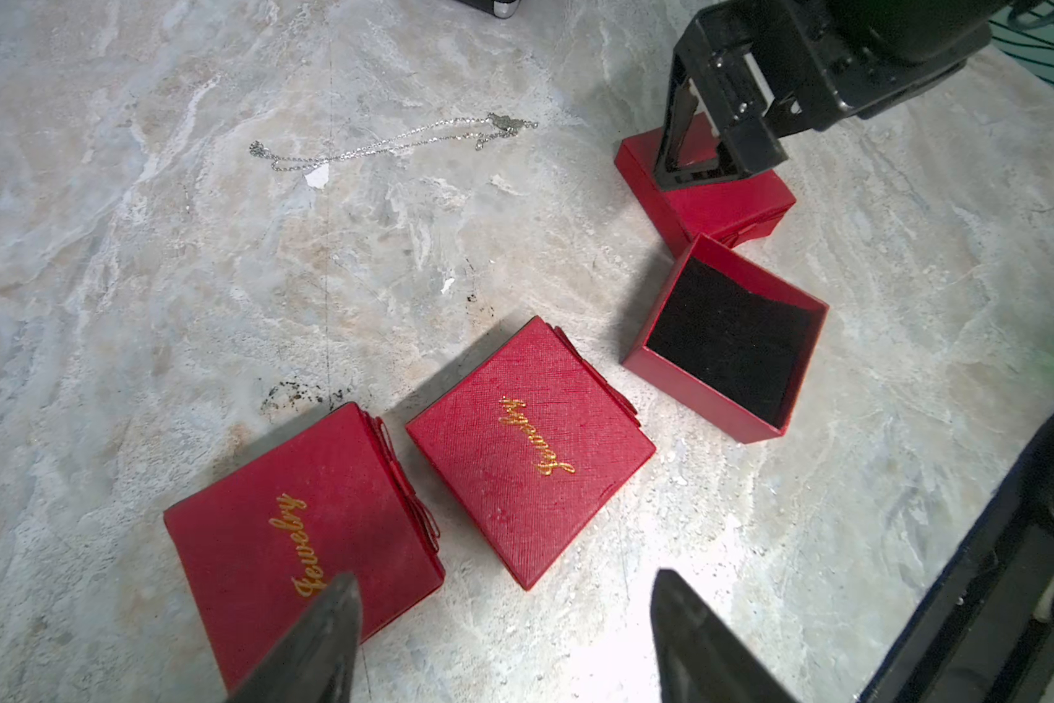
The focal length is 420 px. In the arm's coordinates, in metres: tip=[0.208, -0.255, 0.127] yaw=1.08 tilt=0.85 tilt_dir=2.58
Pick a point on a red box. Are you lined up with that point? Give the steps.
Red box: pixel (531, 440)
Where the gripper would land if it went straight down: (486, 552)
Offset right in the image ≈ 0.018 m
Offset up in the image ≈ 0.046 m
Image right, in the arm's axes = (cos(yaw), sin(yaw)) = (cos(1.08), sin(1.08)) = (0.471, 0.882)
Image up, in the arm's axes = (-sin(yaw), cos(yaw)) = (-0.882, 0.471)
Move = offset right · image right + offset up · image up = 0.018 · (0.471, 0.882) + 0.046 · (-0.882, 0.471) = (-0.032, 0.038) m
Target = tip + move = (0.208, -0.255) + (-0.032, 0.038) = (0.176, -0.217) m
Distance to move = √((-0.032)² + 0.038²) = 0.050 m
Lined up (within 0.02 m)? 0.050 ≥ 0.02, so no
